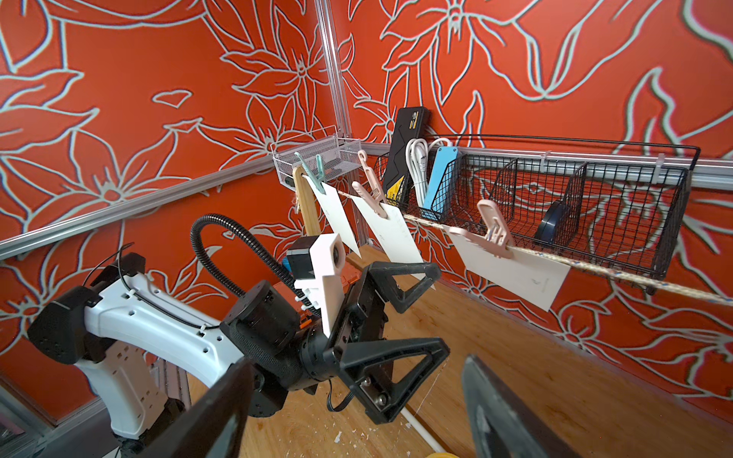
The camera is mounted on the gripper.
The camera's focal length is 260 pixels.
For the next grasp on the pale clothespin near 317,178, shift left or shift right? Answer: left
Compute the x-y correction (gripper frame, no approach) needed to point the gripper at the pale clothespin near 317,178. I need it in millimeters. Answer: left 69 mm and down 34 mm
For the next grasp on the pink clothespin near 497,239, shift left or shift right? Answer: right
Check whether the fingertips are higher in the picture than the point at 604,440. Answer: yes
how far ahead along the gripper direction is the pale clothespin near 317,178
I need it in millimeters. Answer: about 327 mm
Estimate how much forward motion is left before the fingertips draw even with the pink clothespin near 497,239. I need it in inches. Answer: about 4.3 in
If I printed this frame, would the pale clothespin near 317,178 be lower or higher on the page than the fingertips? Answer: higher
